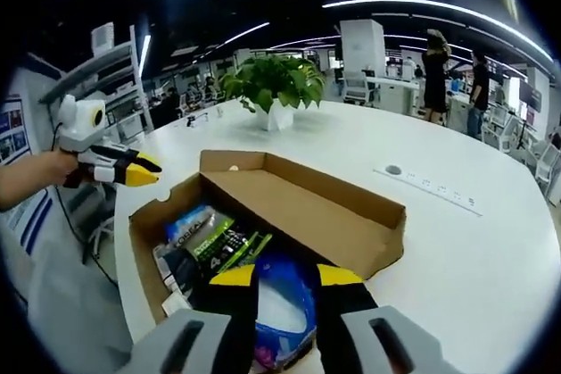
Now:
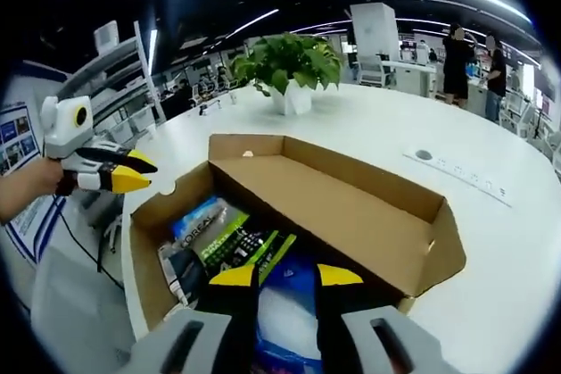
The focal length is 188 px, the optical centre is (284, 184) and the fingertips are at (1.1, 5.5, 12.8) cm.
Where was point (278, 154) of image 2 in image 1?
[260, 169]
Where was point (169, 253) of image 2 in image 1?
[163, 252]
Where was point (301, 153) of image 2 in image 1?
[279, 168]
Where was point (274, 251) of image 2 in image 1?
[255, 247]
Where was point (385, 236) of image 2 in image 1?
[345, 237]
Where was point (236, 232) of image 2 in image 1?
[224, 234]
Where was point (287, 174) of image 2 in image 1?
[267, 186]
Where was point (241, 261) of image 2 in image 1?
[227, 255]
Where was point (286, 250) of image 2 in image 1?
[264, 245]
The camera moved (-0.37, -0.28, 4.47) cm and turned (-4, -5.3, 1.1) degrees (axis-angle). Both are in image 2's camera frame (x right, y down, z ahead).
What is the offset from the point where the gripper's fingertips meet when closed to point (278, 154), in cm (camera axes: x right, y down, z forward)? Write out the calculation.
In image 1: (260, 169)
Lens distortion: small
Corrected for the turn = (260, 169) rotated by (4, 5.3, -1.1) degrees = (277, 156)
Parallax in y = 156 - 154 = 2 px, too small to triangulate
Depth by eye ≈ 36.6 cm
Right of the camera = (x - centre x) · depth / focal length = (278 - 284) · 36.6 / 188 = -1.2 cm
Down from the camera = (y - centre y) · depth / focal length = (154 - 184) · 36.6 / 188 = -5.8 cm
From the fingertips = (right, down, depth) - fingertips = (-1.2, -5.8, 36.6) - (1.1, 5.5, 12.8) = (-2.3, -11.3, 23.8) cm
If I closed now, would that point be between the fingertips? no
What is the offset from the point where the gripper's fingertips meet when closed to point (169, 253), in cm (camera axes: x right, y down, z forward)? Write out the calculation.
In image 1: (163, 252)
Lens distortion: too large to triangulate
Depth by eye ≈ 20.9 cm
Right of the camera ≈ -15.7 cm
Down from the camera ≈ 9.4 cm
From the fingertips = (right, down, depth) - fingertips = (-15.7, 9.4, 20.9) - (1.1, 5.5, 12.8) = (-16.8, 3.9, 8.1) cm
If I closed now, would that point be between the fingertips? no
